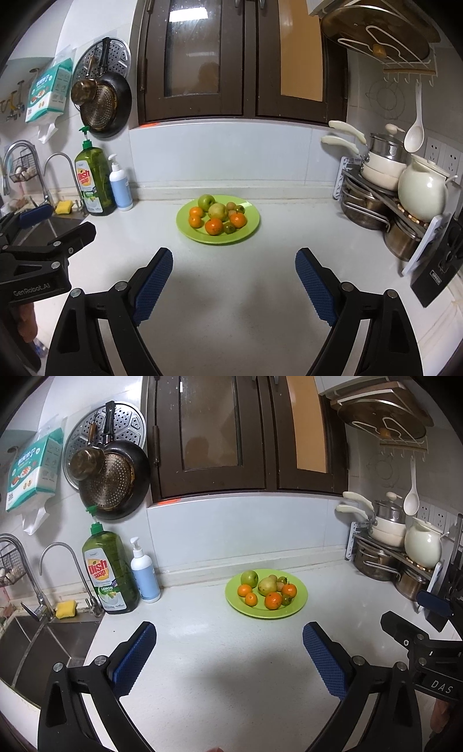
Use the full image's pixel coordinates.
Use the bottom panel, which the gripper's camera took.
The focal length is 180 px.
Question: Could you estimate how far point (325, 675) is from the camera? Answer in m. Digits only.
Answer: 0.072

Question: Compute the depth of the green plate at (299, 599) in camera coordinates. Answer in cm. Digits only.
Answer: 42.8

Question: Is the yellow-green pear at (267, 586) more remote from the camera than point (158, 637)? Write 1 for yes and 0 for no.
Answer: 1

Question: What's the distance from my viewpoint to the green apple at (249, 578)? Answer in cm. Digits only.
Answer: 48.2

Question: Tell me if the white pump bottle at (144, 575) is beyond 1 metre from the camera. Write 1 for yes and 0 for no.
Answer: 0

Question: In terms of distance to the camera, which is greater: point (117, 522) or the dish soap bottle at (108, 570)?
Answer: point (117, 522)

